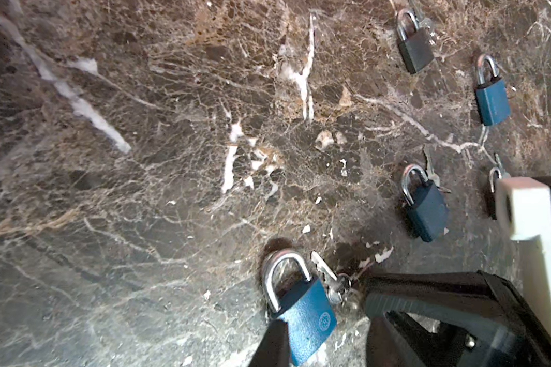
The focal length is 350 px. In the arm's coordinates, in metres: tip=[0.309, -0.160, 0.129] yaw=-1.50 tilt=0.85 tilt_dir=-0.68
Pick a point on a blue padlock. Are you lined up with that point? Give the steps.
Blue padlock: at (303, 308)
Going straight down, the gripper lands at: (182, 261)
Error right in the picture: about 0.069 m
Error up in the picture: about -0.034 m
Picture right, in the arm's axes = (cos(yaw), sin(yaw)) = (cos(-1.50), sin(-1.50)) = (0.071, -0.997)
Picture up, in the arm's axes = (-sin(yaw), cos(yaw)) = (0.997, 0.071)
Move = error right * picture right + error up * picture up = 0.069 * (0.071, -0.997) + (-0.034) * (0.997, 0.071) = (-0.029, -0.071) m
Target = tip + move = (0.309, -0.160) + (-0.029, -0.071) = (0.280, -0.231) m
Length of the move = sqrt((-0.029)^2 + (-0.071)^2) = 0.077 m
Lined up (within 0.02 m)? 0.077 >= 0.02, so no
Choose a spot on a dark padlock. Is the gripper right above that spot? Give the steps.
Dark padlock: at (428, 211)
Going straight down, the gripper lands at: (182, 261)
Error right in the picture: about 0.193 m
Error up in the picture: about 0.014 m
Picture right, in the arm's axes = (cos(yaw), sin(yaw)) = (cos(-1.50), sin(-1.50)) = (0.071, -0.997)
Picture up, in the arm's axes = (-sin(yaw), cos(yaw)) = (0.997, 0.071)
Move = error right * picture right + error up * picture up = 0.193 * (0.071, -0.997) + 0.014 * (0.997, 0.071) = (0.028, -0.191) m
Target = tip + move = (0.309, -0.160) + (0.028, -0.191) = (0.337, -0.351) m
Length of the move = sqrt(0.028^2 + (-0.191)^2) = 0.193 m
Lined up (within 0.02 m)? 0.193 >= 0.02, so no
